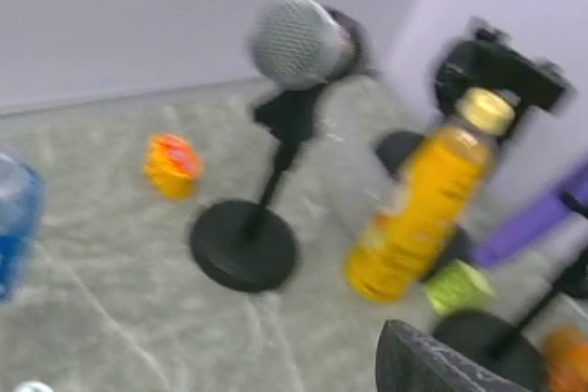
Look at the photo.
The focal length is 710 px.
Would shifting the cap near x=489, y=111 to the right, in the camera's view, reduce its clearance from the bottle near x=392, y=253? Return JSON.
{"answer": "no"}
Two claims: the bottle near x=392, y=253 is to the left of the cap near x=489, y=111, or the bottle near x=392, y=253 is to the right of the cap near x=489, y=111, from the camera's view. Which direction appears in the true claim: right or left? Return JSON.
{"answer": "left"}
